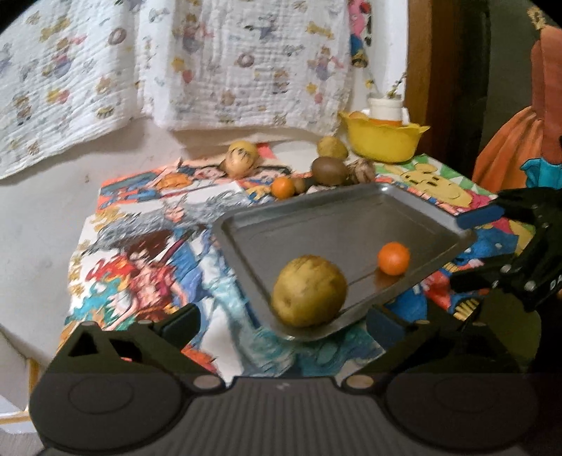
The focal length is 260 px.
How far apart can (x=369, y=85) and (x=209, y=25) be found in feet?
1.373

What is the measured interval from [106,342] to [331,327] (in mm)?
148

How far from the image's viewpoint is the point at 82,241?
25.7 centimetres

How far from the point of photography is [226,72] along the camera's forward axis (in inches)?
16.44

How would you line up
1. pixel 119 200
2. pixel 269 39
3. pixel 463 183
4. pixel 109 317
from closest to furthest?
pixel 109 317
pixel 119 200
pixel 269 39
pixel 463 183

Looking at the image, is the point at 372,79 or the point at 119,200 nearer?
the point at 119,200

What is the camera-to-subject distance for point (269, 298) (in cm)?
21.7

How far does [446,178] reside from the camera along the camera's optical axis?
1.654 feet

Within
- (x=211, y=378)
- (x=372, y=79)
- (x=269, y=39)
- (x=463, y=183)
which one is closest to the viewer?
(x=211, y=378)

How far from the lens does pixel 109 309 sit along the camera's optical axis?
196 millimetres

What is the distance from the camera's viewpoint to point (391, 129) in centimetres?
47.9

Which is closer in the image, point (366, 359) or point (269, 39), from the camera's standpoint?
point (366, 359)

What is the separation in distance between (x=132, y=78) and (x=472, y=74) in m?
0.906

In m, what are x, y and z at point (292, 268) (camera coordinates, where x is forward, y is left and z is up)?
(0.183, -0.006, -0.018)

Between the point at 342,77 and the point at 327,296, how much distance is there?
0.563 meters

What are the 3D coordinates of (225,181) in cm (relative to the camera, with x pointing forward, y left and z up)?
(44.1, 10.3, 10.9)

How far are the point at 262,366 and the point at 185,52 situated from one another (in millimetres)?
481

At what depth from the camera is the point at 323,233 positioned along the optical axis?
30.8 cm

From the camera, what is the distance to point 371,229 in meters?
0.317

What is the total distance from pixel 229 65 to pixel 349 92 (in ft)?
1.071

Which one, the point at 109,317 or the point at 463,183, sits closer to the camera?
the point at 109,317

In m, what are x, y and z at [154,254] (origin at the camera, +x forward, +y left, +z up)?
(0.252, 0.138, -0.012)

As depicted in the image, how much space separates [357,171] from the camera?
0.417 metres
